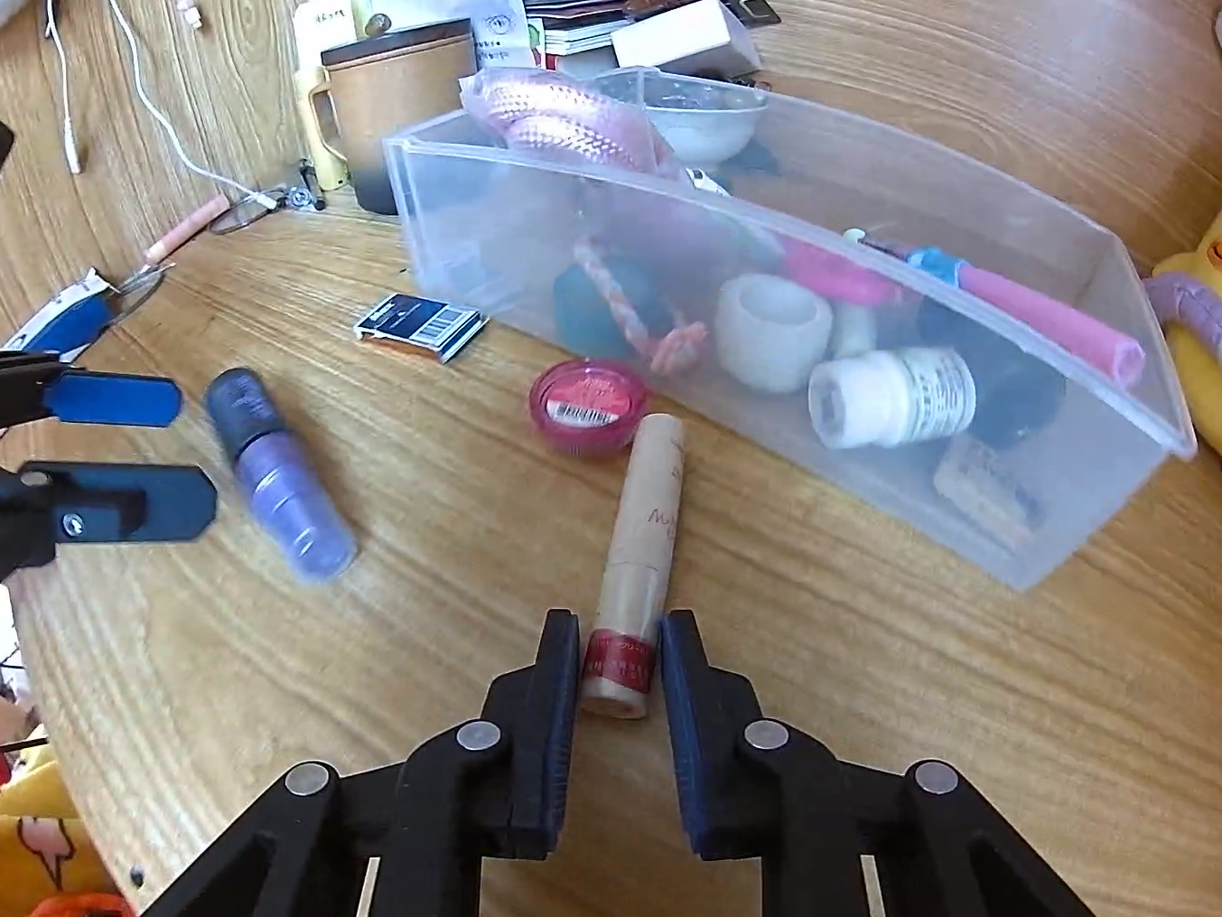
Input: camera frame: the location of the round pink compact seen at (590, 405) relative to the dark blue staple box seen at (421, 324), as left/right, up/down, forward/back distances?
Output: 0.067 m right, 0.039 m down, 0.036 m back
Input: Is the width of the round pink compact under 0.06 m? True or false?
Output: True
